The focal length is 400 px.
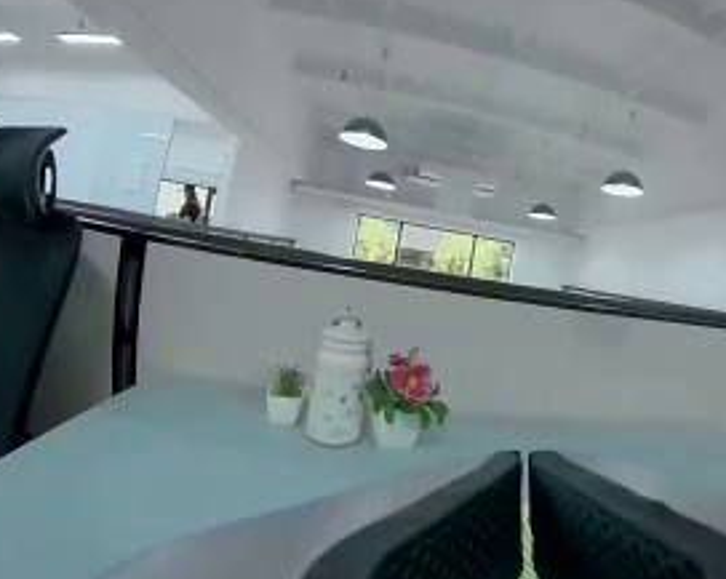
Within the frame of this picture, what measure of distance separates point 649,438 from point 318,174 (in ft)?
19.663

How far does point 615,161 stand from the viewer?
15.992ft

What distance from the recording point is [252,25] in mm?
3794

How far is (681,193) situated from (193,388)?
17.945ft

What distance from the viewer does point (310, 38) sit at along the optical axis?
4.088m

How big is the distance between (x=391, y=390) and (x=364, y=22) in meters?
4.147

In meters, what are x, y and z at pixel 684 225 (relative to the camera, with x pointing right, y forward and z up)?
(4.114, 4.037, 0.817)

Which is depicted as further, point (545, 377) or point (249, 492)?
point (545, 377)

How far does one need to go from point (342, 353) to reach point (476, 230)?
5.660 m

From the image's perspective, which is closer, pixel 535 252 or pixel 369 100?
pixel 369 100

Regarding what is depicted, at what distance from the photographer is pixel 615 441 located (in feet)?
2.033

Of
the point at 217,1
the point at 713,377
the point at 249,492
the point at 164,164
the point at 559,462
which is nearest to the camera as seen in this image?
the point at 559,462

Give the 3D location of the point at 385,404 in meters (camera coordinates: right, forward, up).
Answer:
(0.027, 0.568, -0.160)

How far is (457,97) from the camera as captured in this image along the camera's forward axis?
4564 mm

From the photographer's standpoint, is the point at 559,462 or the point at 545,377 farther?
the point at 545,377

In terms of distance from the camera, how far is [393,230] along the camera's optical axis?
608.2 centimetres

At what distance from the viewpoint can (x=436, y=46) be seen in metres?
3.782

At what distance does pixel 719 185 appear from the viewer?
3318 mm

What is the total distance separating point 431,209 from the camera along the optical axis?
5.978 meters

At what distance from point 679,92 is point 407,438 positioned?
16.039 ft

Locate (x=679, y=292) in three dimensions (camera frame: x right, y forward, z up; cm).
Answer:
(390.8, 398.9, -10.3)

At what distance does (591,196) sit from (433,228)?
260.1cm

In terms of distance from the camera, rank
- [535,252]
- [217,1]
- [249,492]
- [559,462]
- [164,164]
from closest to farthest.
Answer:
[559,462], [249,492], [217,1], [164,164], [535,252]
